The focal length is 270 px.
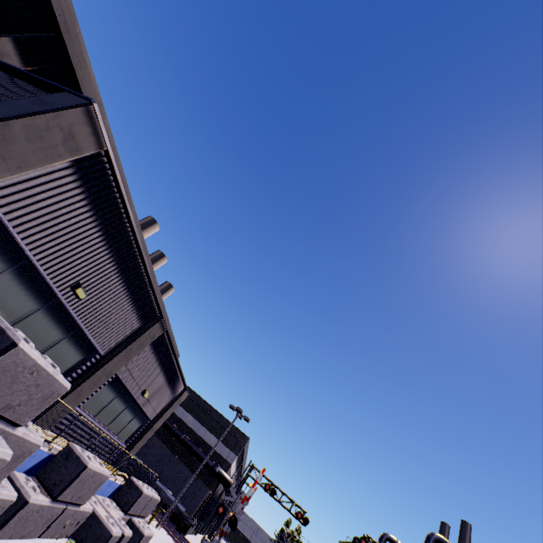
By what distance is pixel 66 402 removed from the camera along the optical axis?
921 cm

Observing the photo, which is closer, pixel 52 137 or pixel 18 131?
pixel 18 131

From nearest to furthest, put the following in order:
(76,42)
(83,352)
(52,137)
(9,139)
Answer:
(9,139) < (52,137) < (83,352) < (76,42)

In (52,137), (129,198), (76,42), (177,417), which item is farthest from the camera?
(177,417)

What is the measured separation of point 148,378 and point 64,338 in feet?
19.4

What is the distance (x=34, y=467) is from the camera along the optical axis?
730 cm

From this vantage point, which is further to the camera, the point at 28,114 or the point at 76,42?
the point at 76,42

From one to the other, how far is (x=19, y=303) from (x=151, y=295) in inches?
162

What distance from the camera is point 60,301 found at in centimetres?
759

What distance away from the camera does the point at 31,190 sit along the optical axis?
5.80 m

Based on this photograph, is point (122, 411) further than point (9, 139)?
Yes

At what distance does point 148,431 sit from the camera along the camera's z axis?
51.0ft

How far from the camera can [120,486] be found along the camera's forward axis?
40.5 ft

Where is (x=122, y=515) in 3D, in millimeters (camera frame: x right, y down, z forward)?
(-6324, 10360, 11531)

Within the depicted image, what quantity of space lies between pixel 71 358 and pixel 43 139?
6.85 metres

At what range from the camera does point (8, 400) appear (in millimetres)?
4637

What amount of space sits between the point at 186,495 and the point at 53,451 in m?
25.5

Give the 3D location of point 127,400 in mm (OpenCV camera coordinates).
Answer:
(-6816, 6132, 12867)

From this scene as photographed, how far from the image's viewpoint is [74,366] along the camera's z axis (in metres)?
9.18

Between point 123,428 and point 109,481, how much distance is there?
8.91ft

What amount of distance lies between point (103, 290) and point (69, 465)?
492cm

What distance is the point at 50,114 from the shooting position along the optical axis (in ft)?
17.4

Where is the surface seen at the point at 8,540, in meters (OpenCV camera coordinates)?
(-6.11, 6.24, 6.31)
